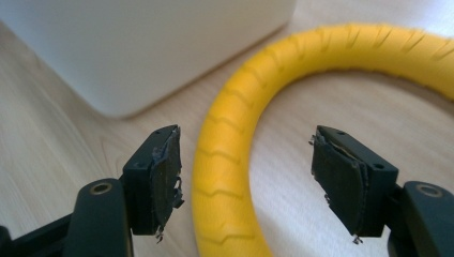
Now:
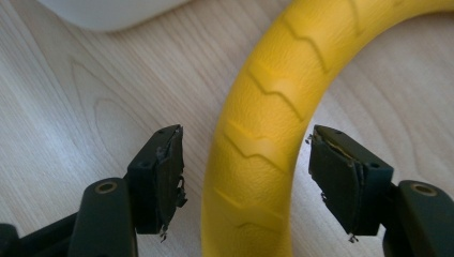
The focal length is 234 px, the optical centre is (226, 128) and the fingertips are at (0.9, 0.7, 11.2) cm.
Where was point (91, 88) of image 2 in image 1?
[114, 153]
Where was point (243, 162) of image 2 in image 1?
[209, 158]
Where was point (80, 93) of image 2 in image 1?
[107, 157]
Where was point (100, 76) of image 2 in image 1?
[120, 144]
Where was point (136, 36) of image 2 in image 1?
[143, 117]
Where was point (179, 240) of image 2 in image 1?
[179, 247]
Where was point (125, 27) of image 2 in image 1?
[135, 111]
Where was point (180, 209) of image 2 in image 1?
[177, 210]
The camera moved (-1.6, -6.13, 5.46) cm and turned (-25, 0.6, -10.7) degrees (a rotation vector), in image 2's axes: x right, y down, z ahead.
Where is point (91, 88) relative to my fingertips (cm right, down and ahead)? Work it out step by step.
Match in image 1: (114, 153)
Lens distortion: small
Without the rotation = (114, 153) rotated by (25, -0.6, 10.7) degrees = (110, 24)
Disparity in y = 24 - 88 = -64 px
Pixels from centre = 24 - 128 = -104 px
Depth = (focal length * move down - pixels from centre * move ahead) / disparity = (234 * (-6.13) - (-104) * 5.46) / (-64) = (-1434.42 - (-567.84)) / (-64) = -866.58 / (-64) = 13.5 cm
Right of the camera = (x - centre x) * depth / focal length = (91 - 226) * 13.5 / 234 = -7.8 cm
Down from the camera = (y - centre y) * depth / focal length = (88 - 128) * 13.5 / 234 = -2.3 cm
From the fingertips = (right, down, depth) - fingertips = (-7.8, -2.3, 13.5) - (0.9, 0.7, 11.2) = (-8.7, -3.0, 2.3) cm
Would closing now pinch that exact spot? no
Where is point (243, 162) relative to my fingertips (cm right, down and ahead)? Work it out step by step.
Match in image 1: (209, 158)
Lens distortion: small
Without the rotation = (209, 158) rotated by (25, -0.6, 10.7) degrees = (210, 50)
Disparity in y = 50 - 162 = -112 px
Pixels from centre = 50 - 128 = -78 px
Depth = (focal length * move down - pixels from centre * move ahead) / disparity = (234 * (-6.13) - (-78) * 5.46) / (-112) = (-1434.42 - (-425.88)) / (-112) = -1008.54 / (-112) = 9.0 cm
Right of the camera = (x - centre x) * depth / focal length = (243 - 226) * 9.0 / 234 = 0.7 cm
Down from the camera = (y - centre y) * depth / focal length = (162 - 128) * 9.0 / 234 = 1.3 cm
From the fingertips = (right, down, depth) - fingertips = (0.7, 1.3, 9.0) - (0.9, 0.7, 11.2) = (-0.2, 0.6, -2.2) cm
Would closing now pinch that exact spot? yes
